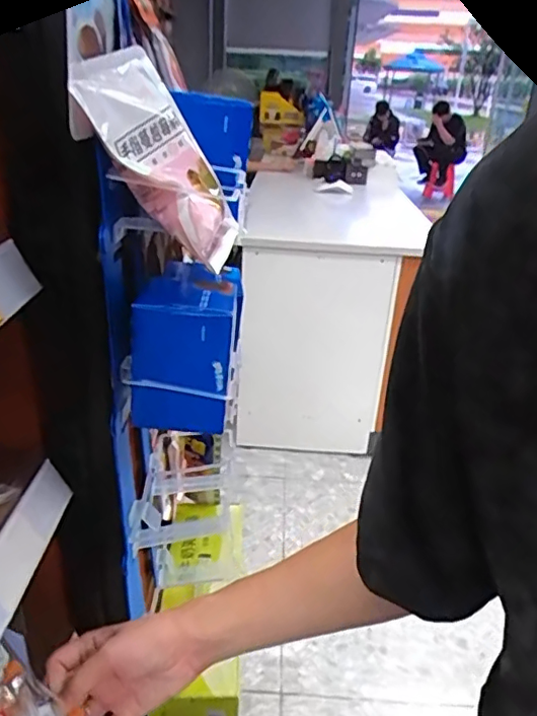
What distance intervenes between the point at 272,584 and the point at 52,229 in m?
0.326

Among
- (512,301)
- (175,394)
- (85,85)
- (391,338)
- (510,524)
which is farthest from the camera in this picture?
(391,338)

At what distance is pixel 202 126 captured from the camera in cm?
48.7

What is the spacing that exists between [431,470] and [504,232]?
0.150 meters

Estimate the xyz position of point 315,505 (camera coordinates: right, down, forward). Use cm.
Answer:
(15.5, 48.6, 189.1)

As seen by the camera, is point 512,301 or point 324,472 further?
point 324,472

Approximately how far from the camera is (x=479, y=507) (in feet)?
0.950

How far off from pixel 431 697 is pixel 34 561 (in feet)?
4.120

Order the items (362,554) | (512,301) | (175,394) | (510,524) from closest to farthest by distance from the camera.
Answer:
(512,301) < (510,524) < (362,554) < (175,394)

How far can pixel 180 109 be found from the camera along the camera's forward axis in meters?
0.479

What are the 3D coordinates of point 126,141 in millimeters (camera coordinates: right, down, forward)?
(-99, -151, 401)

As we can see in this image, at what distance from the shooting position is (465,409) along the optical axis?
0.882 feet

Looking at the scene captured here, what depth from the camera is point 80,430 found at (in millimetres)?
533

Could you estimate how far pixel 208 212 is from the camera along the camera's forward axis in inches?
17.16

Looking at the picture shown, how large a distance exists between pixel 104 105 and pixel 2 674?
401 millimetres

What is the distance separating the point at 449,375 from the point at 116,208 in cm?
30.6

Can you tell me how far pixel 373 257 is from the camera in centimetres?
190.2

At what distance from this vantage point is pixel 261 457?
220.0 cm

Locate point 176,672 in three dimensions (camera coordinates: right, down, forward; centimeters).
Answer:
(-7.4, 25.5, 46.6)

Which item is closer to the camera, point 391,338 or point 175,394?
point 175,394

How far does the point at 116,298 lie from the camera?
0.498 m

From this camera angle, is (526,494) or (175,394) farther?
(175,394)

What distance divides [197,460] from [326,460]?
127.0 centimetres
